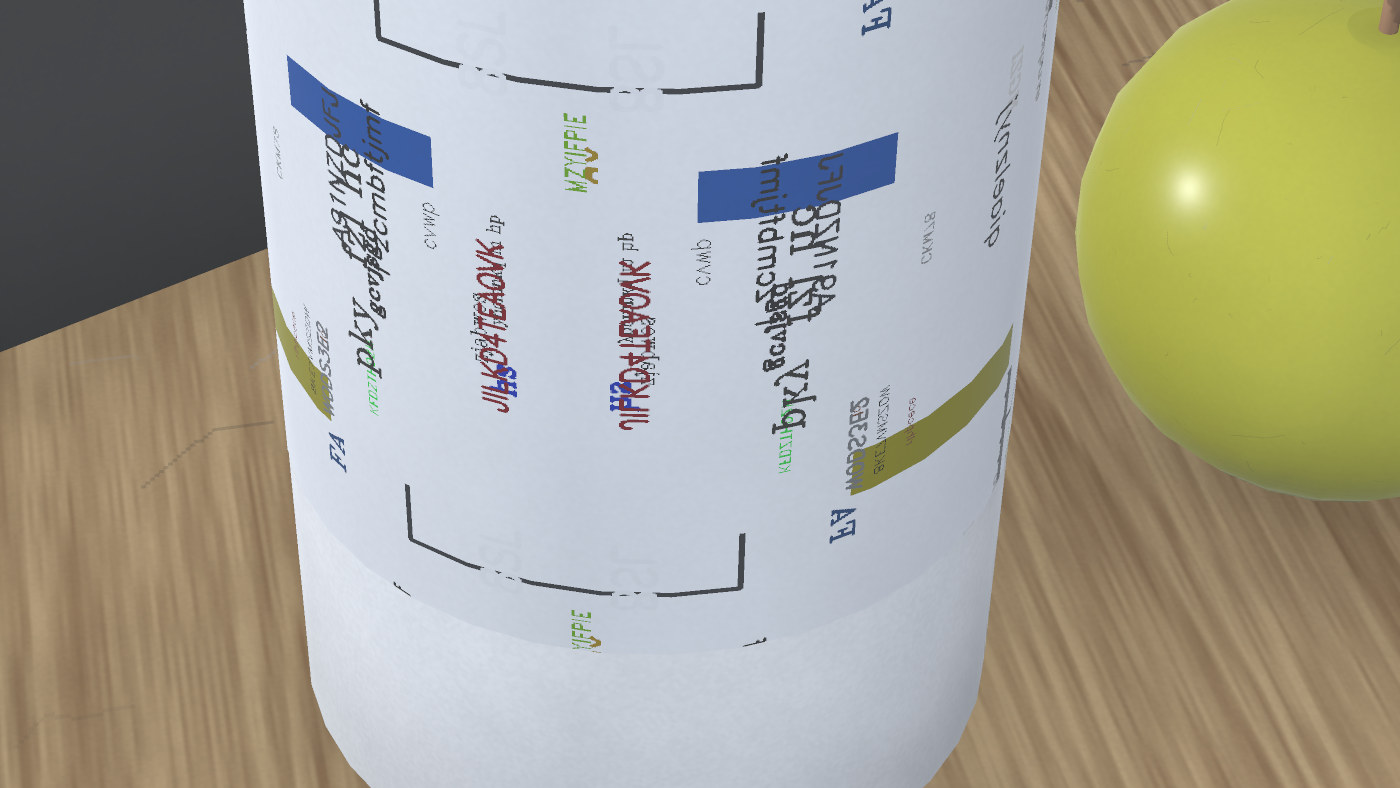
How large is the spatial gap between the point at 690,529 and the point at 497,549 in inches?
0.86

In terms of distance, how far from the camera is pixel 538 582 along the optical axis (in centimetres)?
32.0

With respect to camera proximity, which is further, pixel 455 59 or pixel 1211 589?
pixel 1211 589

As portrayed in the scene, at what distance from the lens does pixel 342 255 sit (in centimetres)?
30.6

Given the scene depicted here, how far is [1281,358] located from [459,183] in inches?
4.95

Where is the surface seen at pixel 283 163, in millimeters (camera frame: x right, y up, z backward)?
(-44, 24, -310)

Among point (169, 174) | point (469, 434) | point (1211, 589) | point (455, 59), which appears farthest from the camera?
point (169, 174)

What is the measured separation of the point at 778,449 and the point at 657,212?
0.035 meters

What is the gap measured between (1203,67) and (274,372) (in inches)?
5.48

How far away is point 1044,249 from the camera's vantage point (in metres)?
0.448

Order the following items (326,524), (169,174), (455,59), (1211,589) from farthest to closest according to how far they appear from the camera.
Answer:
(169,174) → (1211,589) → (326,524) → (455,59)

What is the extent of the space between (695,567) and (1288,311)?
0.303 feet

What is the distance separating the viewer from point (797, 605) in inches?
12.78

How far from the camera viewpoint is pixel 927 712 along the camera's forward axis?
0.355 metres

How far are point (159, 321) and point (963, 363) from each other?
0.510 ft

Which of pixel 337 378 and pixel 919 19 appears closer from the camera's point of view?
pixel 919 19

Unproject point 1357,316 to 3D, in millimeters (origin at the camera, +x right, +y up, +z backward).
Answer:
(81, 10, -362)

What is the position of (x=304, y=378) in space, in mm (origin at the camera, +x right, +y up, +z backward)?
(-44, 2, -328)

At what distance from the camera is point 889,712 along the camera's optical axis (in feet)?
1.138

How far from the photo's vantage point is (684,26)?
27.1 centimetres

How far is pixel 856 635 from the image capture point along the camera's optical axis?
1.093 ft

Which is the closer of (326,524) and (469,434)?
(469,434)

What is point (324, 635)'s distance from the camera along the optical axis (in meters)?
0.356
